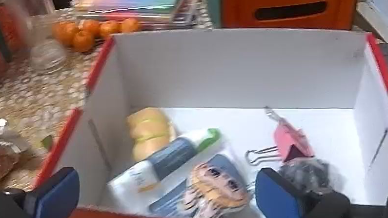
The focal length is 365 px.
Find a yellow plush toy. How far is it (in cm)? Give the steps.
Pixel: (150, 132)
Endpoints: (132, 139), (170, 122)
Size in pixels = √((170 − 132)² + (139 − 122)²) = 42 px
Actual size ≈ 4.1 cm
Distance from the camera = focal length × actual size ÷ size in pixels = 365 × 4.1 ÷ 42 = 35.6 cm
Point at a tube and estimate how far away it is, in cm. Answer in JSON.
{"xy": [167, 161], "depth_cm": 30.5}
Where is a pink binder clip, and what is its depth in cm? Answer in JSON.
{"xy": [292, 143], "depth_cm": 32.9}
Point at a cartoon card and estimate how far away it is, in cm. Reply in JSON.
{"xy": [216, 187], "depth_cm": 28.1}
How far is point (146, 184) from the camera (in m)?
0.29
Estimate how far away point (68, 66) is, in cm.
54.6
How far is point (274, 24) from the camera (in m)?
0.43
